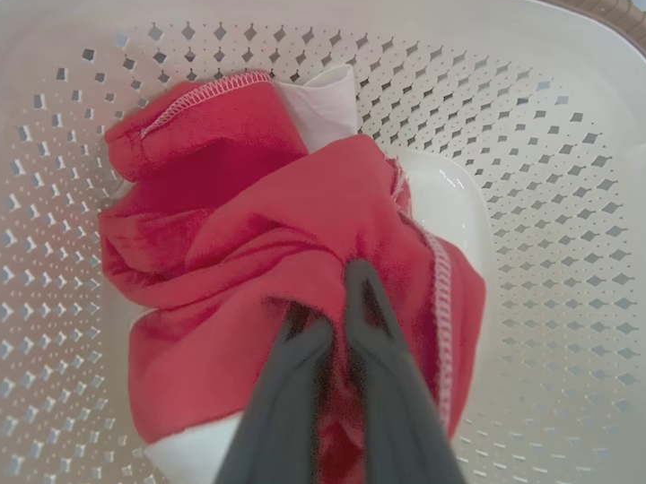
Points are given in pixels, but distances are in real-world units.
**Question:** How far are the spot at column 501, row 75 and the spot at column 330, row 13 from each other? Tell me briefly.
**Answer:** The distance is about 9.0 centimetres.

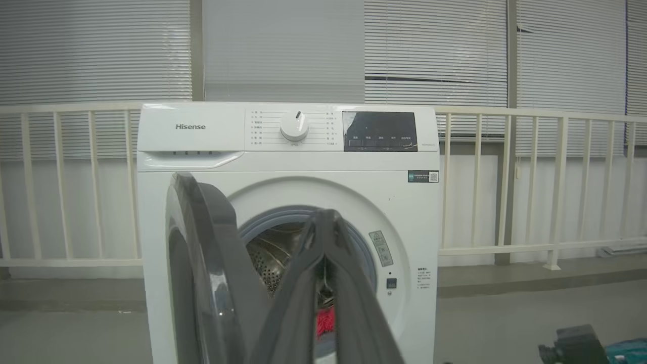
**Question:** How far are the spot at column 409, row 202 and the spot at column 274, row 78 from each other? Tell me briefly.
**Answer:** The distance is about 108.8 centimetres.

